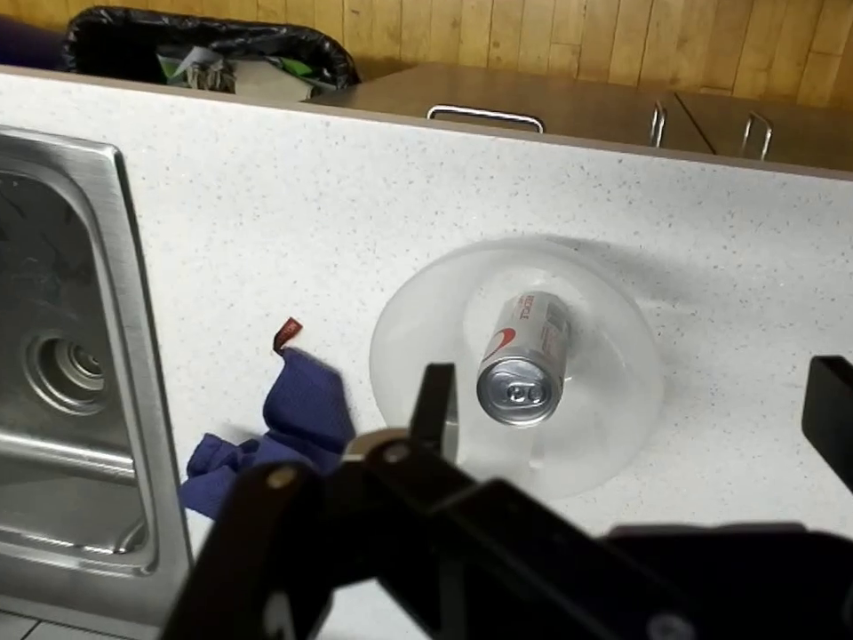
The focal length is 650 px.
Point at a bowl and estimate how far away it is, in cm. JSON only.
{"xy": [611, 426], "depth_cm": 48.0}
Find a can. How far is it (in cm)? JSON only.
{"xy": [521, 370], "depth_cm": 41.6}
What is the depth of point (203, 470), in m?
0.55
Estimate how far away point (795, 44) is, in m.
1.32
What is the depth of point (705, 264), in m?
0.47
